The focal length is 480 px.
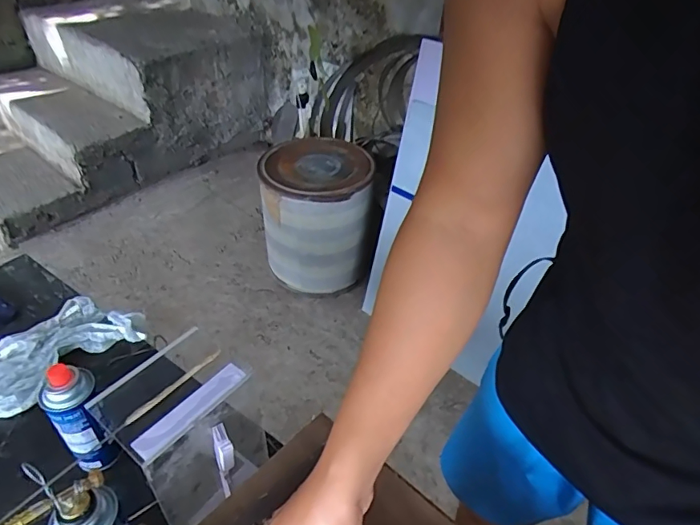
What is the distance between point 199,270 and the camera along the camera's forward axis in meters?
1.875

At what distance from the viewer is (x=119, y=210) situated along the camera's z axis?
6.967 feet

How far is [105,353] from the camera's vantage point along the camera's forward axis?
0.864 meters

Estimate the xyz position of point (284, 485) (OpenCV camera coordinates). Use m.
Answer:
(-0.068, 0.228, 0.491)

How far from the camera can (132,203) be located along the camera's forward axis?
2.164 metres

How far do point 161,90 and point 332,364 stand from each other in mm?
1458

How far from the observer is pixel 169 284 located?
5.926ft

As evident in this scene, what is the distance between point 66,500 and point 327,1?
2.096m

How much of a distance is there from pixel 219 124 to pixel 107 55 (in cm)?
58.5

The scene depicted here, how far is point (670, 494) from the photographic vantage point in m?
0.462

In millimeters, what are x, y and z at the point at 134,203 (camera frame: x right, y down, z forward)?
(-979, -269, 2161)

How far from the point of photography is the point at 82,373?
63.4 centimetres

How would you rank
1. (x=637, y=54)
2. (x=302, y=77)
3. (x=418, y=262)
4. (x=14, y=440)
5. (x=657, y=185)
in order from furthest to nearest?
(x=302, y=77), (x=14, y=440), (x=418, y=262), (x=657, y=185), (x=637, y=54)

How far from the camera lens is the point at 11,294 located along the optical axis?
95.1 cm

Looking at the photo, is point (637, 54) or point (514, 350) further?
point (514, 350)

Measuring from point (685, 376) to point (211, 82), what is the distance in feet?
7.783

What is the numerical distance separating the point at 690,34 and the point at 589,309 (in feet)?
0.733

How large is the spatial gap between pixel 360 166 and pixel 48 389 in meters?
1.215

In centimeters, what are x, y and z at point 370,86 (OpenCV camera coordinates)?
(8.8, -75.1, 206.8)

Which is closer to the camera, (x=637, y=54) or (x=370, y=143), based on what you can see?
(x=637, y=54)

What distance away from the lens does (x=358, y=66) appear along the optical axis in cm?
206.2

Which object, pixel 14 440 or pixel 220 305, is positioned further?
pixel 220 305

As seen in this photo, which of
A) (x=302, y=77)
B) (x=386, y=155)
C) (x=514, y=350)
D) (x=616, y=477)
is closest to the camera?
(x=616, y=477)
